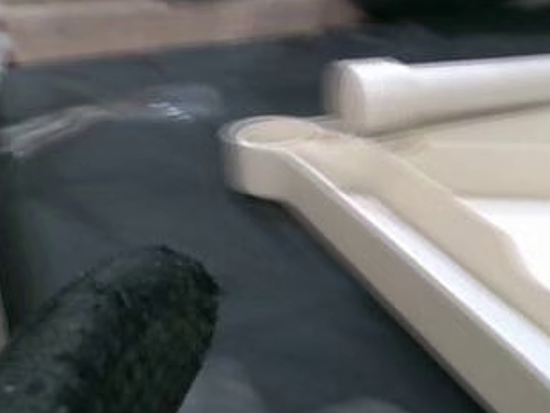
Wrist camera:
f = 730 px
<question>How far from the camera would you say the spot at pixel [127, 18] is in m?</question>
<answer>1.095 metres.</answer>
<question>From this vantage point, how far off is the spot at pixel [520, 403] in m?</question>
<answer>0.236 metres.</answer>
<question>Find the distance between the spot at pixel [153, 127] and the camera. I need it in m.</question>
<answer>0.548 metres.</answer>
<question>From where this photo was taken, how far away is the spot at pixel [308, 198] in m?</question>
<answer>0.398 metres.</answer>
<question>i need the depth for the spot at pixel [381, 105]
I need it in m.</question>
<answer>0.418 metres.</answer>
<question>Would you say the spot at pixel [328, 308] lies more than 0.5 metres from where the camera is? (Y/N)</question>
<answer>N.</answer>
